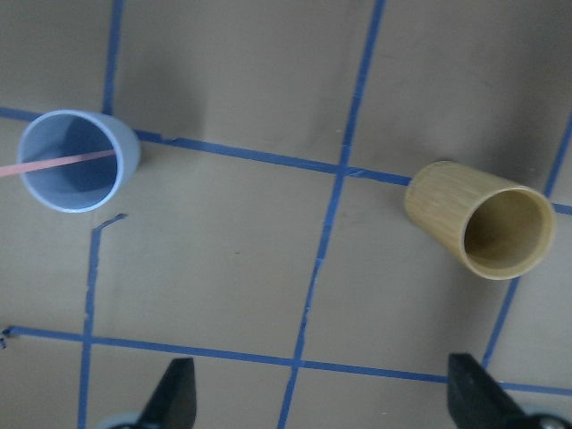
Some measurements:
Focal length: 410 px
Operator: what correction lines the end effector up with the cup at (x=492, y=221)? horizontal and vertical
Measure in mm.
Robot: right 193; up 28
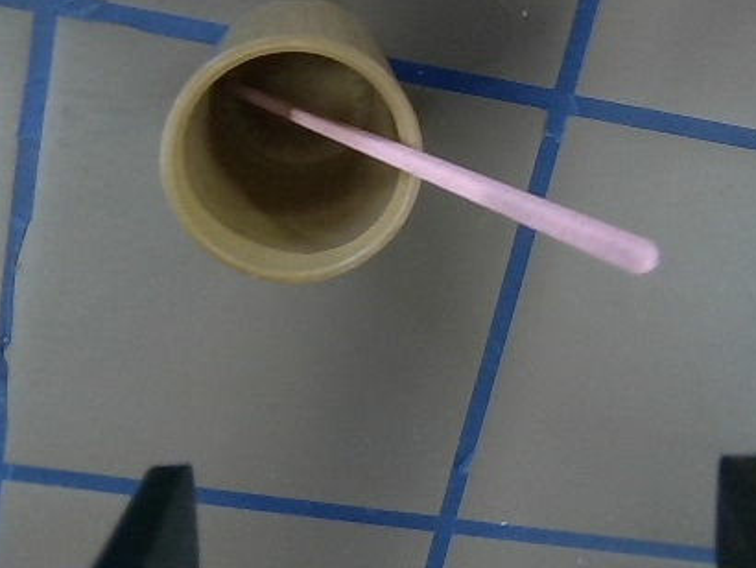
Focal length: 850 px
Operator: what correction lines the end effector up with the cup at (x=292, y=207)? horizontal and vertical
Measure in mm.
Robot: left 50; up 27
